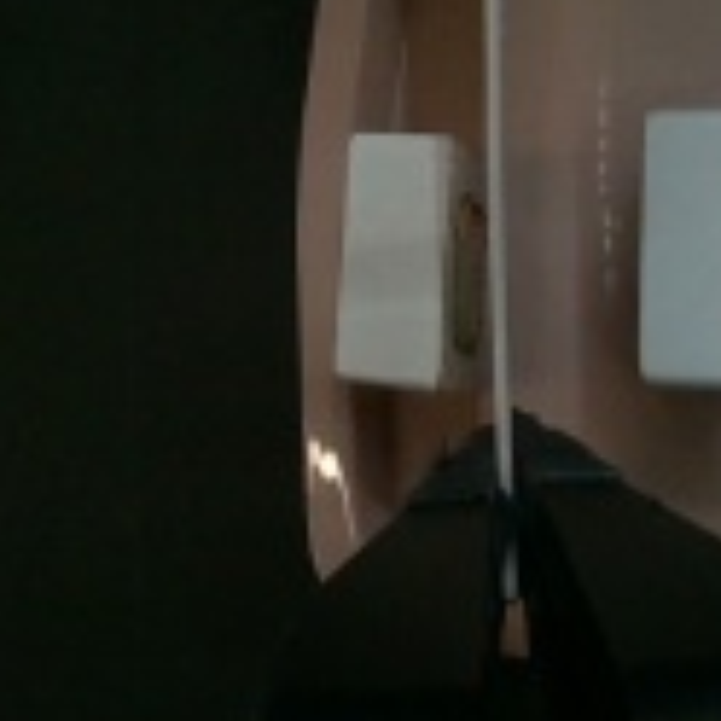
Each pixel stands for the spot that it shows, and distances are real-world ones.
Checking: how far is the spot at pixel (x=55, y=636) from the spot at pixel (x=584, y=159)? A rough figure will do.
15 centimeters.

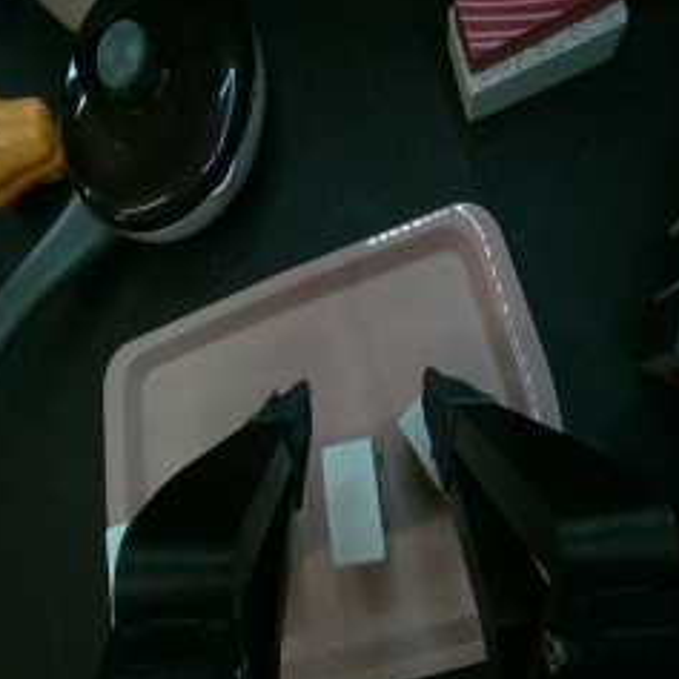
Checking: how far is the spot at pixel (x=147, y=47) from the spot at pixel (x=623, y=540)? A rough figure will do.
22 centimeters.

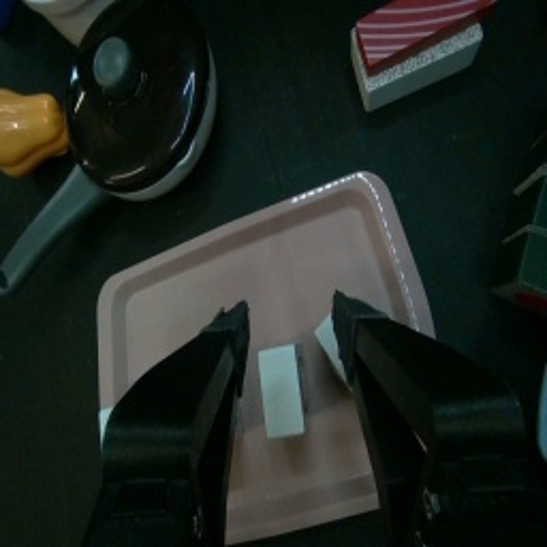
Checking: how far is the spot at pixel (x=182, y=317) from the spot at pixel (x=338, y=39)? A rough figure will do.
18 centimeters.

